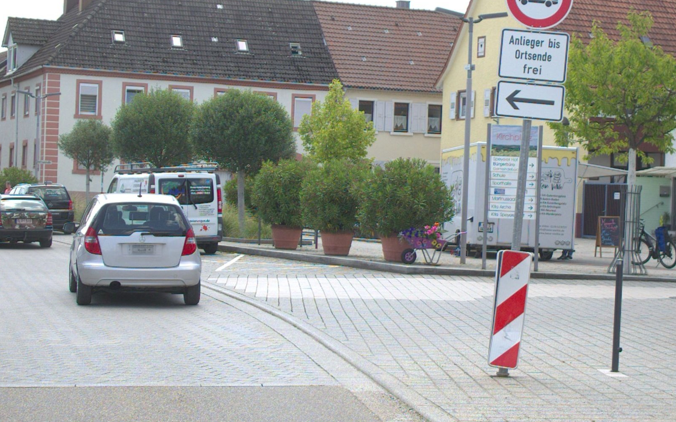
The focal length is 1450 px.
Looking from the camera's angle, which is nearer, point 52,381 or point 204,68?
point 52,381

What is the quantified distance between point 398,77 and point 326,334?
195ft

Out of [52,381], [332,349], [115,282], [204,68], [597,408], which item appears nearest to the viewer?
[597,408]

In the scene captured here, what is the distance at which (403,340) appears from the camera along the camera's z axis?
1582 cm

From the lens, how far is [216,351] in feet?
48.1

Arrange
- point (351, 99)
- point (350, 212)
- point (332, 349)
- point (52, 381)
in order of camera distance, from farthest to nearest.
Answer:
point (351, 99) > point (350, 212) > point (332, 349) > point (52, 381)

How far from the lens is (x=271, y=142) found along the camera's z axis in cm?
4043

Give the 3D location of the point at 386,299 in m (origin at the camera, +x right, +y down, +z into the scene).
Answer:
(0.73, 1.34, 22.07)

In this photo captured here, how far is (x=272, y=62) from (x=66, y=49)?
1033 centimetres

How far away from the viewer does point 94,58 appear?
69.7 m

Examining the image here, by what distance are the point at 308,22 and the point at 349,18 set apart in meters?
2.37

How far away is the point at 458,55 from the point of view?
77.7m

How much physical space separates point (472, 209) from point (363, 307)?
53.1ft

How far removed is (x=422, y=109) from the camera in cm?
7502

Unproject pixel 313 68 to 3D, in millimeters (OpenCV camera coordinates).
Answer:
(-1256, -7179, 73429)

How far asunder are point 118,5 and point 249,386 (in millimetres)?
63035

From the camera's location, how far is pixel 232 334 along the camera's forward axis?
1663 cm

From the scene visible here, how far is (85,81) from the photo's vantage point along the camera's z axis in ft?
228

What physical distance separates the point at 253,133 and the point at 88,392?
29399 millimetres

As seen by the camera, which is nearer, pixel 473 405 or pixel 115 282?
pixel 473 405

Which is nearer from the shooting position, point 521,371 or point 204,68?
point 521,371

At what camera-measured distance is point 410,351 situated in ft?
48.5

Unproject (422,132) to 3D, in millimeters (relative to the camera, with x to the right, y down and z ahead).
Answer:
(4352, -4026, 74901)
